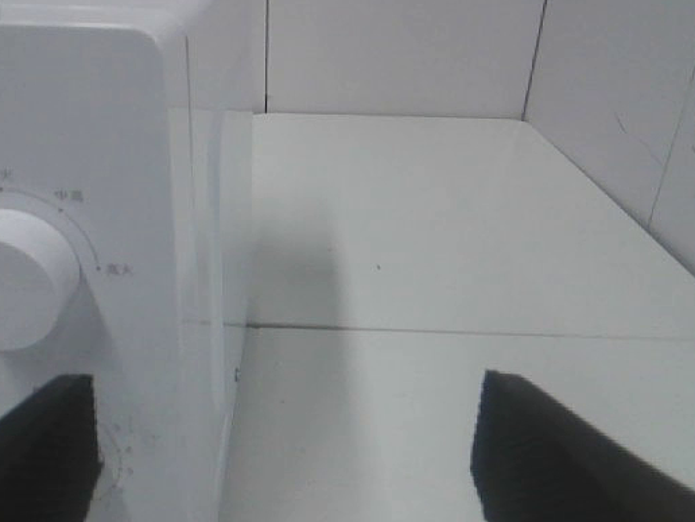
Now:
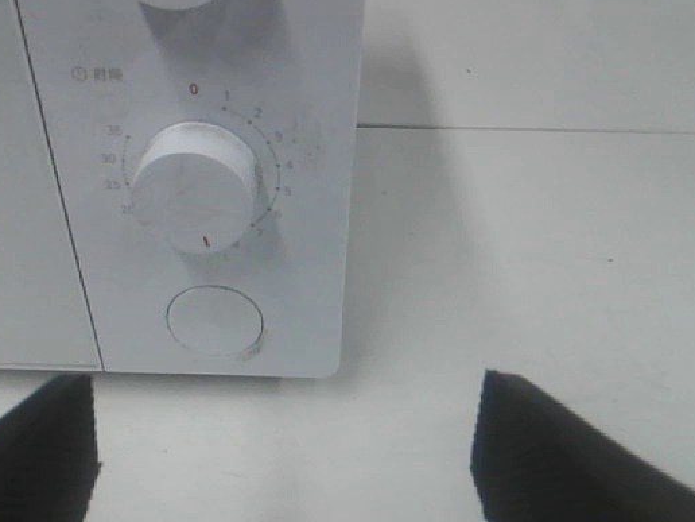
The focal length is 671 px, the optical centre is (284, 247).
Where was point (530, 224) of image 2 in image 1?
[413, 437]
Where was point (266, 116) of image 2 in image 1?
[104, 413]
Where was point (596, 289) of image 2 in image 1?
[466, 513]
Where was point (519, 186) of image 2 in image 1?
[408, 394]
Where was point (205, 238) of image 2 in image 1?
out of view
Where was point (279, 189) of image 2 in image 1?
[122, 470]
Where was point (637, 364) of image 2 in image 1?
out of view
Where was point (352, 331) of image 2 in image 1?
out of view
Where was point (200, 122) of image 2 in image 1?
hidden
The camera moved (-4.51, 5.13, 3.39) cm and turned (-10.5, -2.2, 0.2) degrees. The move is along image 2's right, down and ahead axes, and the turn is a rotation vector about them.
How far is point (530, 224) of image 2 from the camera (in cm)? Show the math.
Match in image 1: (413, 437)
Lens distortion: small
Corrected for the turn = (413, 437) rotated by (10.5, 2.2, -0.2) degrees = (436, 310)
Shift in x = 436 - 530 = -94 px
Pixels from centre = 436 - 284 = 152 px
Depth = (focal length * move right - pixels from centre * move ahead) / shift = (671 * (-4.51) - 152 * 3.39) / (-94) = (-3026.21 - 515.28) / (-94) = -3541.49 / (-94) = 37.7 cm
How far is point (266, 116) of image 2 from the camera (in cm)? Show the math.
Match in image 1: (104, 413)
Lens distortion: small
Corrected for the turn = (104, 413) rotated by (10.5, 2.2, -0.2) degrees = (136, 286)
Shift in y = 286 - 116 = 170 px
Pixels from centre = 286 - 247 = 39 px
Depth = (focal length * move down - pixels from centre * move ahead) / shift = (671 * 5.13 - 39 * 3.39) / 170 = (3442.23 - 132.21) / 170 = 3310.02 / 170 = 19.5 cm
